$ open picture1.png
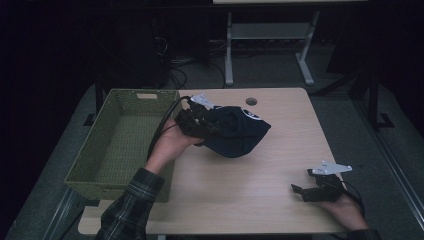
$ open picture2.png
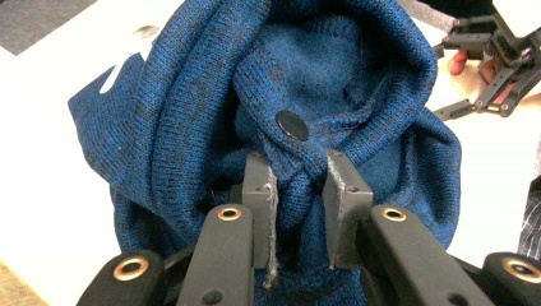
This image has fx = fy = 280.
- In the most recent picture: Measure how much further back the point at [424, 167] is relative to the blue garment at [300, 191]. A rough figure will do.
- That's about 3 centimeters.
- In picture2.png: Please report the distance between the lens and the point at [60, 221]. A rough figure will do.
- The depth is 27 centimeters.
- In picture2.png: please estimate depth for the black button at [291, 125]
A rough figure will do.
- I'd estimate 9 centimeters.
